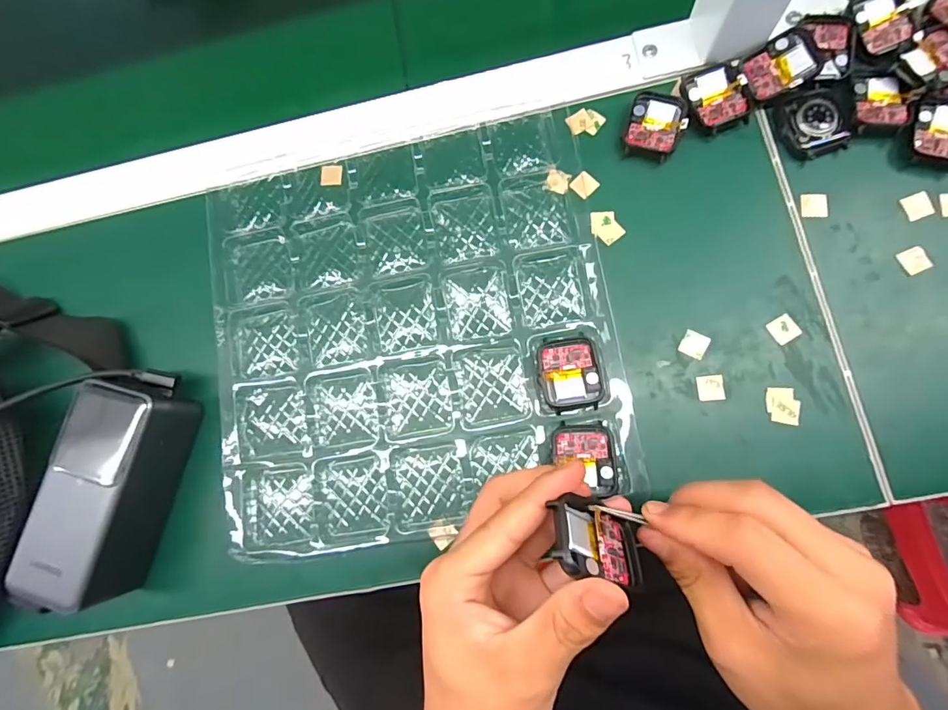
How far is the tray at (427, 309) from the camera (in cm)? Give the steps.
Endpoints: (219, 387), (609, 301)
Actual size ≈ 26.8 cm
Apparent size = √((609 − 219)² + (387 − 301)²) = 399 px
Focal length ≈ 480 px
Depth = focal length × actual size / apparent size = 480 × 26.8 / 399 = 32.2 cm
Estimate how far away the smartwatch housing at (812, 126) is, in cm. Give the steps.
Endpoints: (771, 121), (852, 121)
Actual size ≈ 5.3 cm
Apparent size = 852 − 771 = 81 px
Depth = focal length × actual size / apparent size = 480 × 5.3 / 81 = 31.4 cm
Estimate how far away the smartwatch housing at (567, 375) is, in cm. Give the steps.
Endpoints: (562, 338), (576, 409)
Actual size ≈ 4.6 cm
Apparent size = √((576 − 562)² + (409 − 338)²) = 72 px
Depth = focal length × actual size / apparent size = 480 × 4.6 / 72 = 30.7 cm
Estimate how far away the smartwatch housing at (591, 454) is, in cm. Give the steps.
Endpoints: (598, 424), (598, 497)
Actual size ≈ 4.4 cm
Apparent size = 497 − 424 = 73 px
Depth = focal length × actual size / apparent size = 480 × 4.4 / 73 = 28.9 cm
